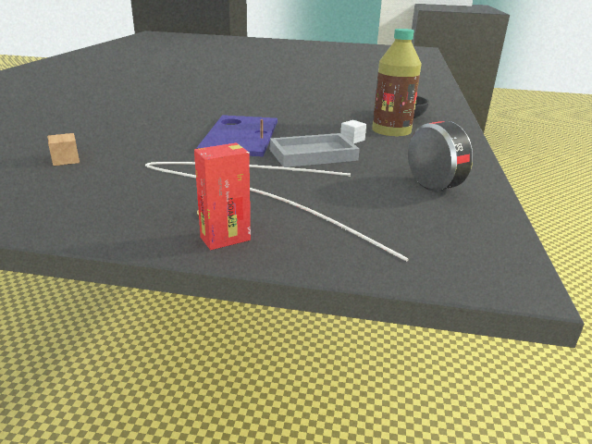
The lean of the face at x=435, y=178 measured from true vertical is 0°.
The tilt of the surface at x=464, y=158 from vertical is 15°.
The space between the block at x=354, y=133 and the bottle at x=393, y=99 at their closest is 4.9 cm.
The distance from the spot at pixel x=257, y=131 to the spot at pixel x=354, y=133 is 15.9 cm.
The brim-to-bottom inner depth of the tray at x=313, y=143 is 1.1 cm.
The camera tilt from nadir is 62°.
